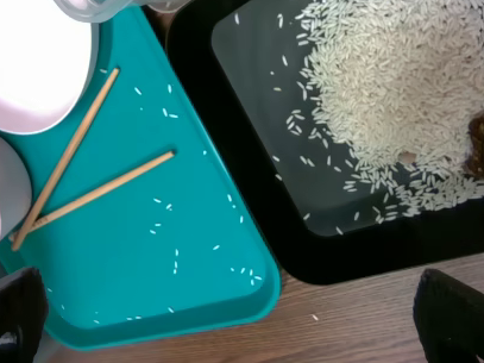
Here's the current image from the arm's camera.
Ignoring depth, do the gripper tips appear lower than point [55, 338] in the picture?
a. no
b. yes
a
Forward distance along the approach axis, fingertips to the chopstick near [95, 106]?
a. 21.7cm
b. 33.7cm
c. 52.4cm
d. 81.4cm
a
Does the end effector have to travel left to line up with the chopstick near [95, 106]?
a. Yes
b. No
a
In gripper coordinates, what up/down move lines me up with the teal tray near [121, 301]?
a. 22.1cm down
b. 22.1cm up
a
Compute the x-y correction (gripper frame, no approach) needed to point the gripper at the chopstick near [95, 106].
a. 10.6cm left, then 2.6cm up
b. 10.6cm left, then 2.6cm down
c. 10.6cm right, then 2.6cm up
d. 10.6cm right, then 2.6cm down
b
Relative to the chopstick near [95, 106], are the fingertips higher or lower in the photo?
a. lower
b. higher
a
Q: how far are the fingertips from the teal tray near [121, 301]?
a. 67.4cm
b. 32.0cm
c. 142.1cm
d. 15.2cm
b
